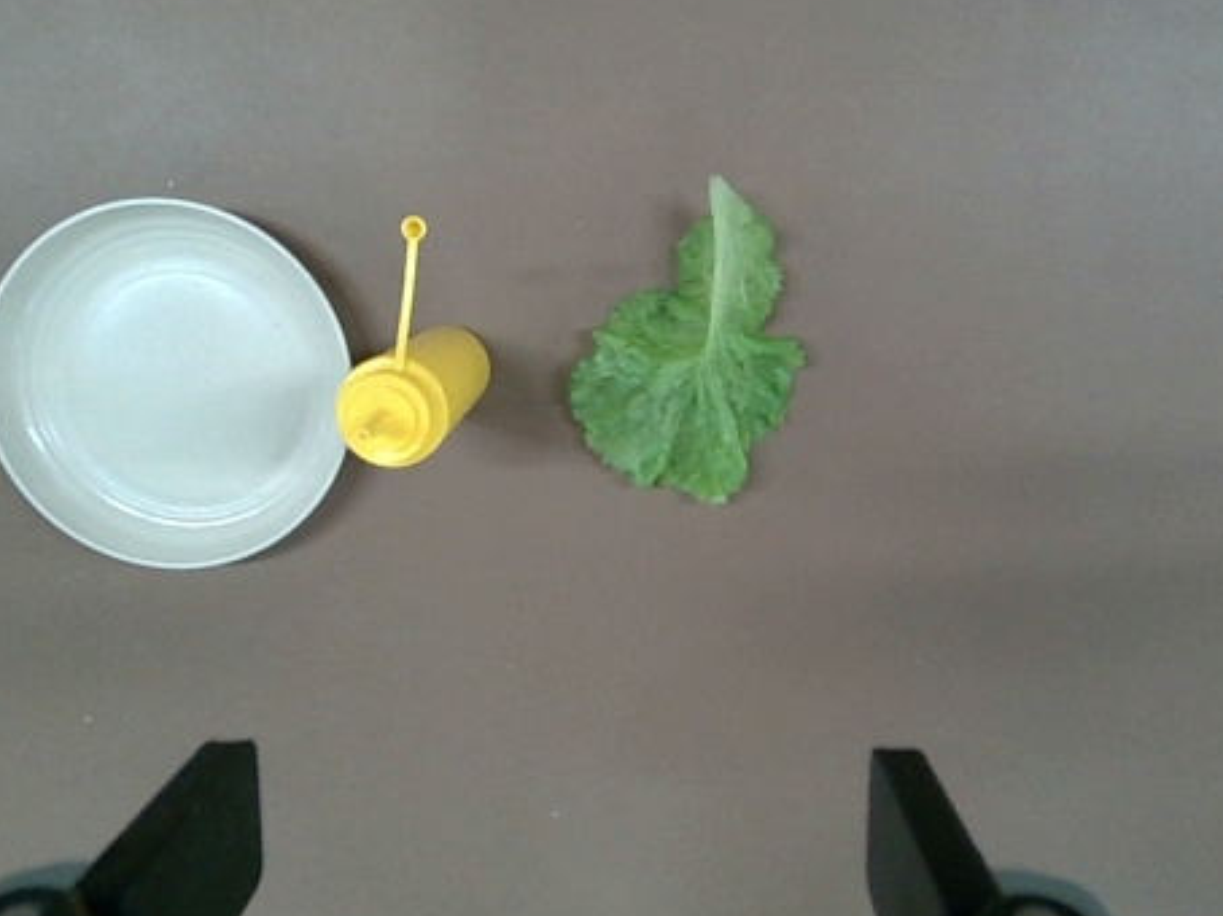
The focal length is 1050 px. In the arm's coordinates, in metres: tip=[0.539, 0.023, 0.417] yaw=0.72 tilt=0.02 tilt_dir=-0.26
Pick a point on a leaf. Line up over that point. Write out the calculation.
Leaf: at (680, 386)
Spot straight below the gripper: (607, 405)
Error right in the picture ≈ 0.039 m
Error up in the picture ≈ 0.011 m
Picture right, in the arm's axes = (cos(yaw), sin(yaw)) = (cos(0.72), sin(0.72)) = (0.752, 0.659)
Picture up, in the arm's axes = (-sin(yaw), cos(yaw)) = (-0.659, 0.752)
Move = error right × picture right + error up × picture up = 0.039 × (0.752, 0.659) + 0.011 × (-0.659, 0.752) = (0.022, 0.034) m
Target = tip + move = (0.539, 0.023) + (0.022, 0.034) = (0.561, 0.057) m
Length of the move = √(0.022² + 0.034²) = 0.040 m
Lined up before the move (within 0.02 m)? 0.040 ≥ 0.02, so no
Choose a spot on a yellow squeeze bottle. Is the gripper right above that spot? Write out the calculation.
Yellow squeeze bottle: at (410, 394)
Spot straight below the gripper: (607, 405)
Error right in the picture ≈ -0.077 m
Error up in the picture ≈ 0.025 m
Picture right, in the arm's axes = (cos(yaw), sin(yaw)) = (cos(0.72), sin(0.72)) = (0.752, 0.659)
Picture up, in the arm's axes = (-sin(yaw), cos(yaw)) = (-0.659, 0.752)
Move = error right × picture right + error up × picture up = -0.077 × (0.752, 0.659) + 0.025 × (-0.659, 0.752) = (-0.074, -0.032) m
Target = tip + move = (0.539, 0.023) + (-0.074, -0.032) = (0.465, -0.009) m
Length of the move = √((-0.074)² + (-0.032)²) = 0.081 m
Lined up (within 0.02 m)? 0.081 ≥ 0.02, so no
